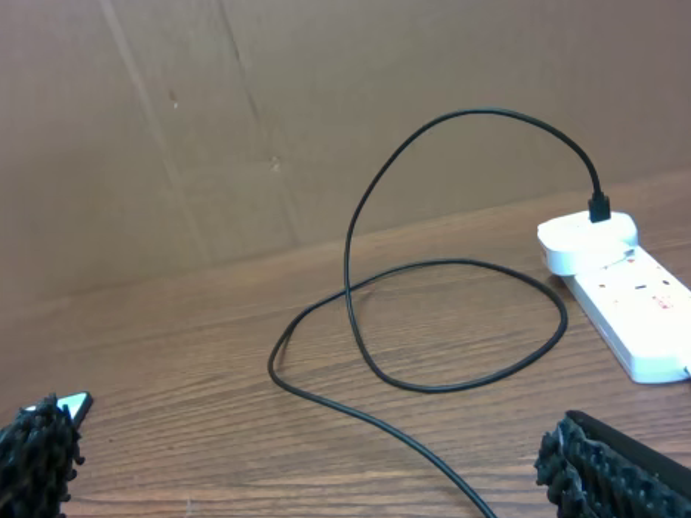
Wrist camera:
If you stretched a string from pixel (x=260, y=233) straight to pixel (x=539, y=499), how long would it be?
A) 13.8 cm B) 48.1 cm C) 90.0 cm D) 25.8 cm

B) 48.1 cm

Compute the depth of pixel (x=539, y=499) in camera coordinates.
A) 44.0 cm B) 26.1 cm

B) 26.1 cm

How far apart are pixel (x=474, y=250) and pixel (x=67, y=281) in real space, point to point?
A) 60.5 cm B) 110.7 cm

A) 60.5 cm

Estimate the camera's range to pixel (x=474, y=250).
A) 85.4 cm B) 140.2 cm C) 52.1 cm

C) 52.1 cm

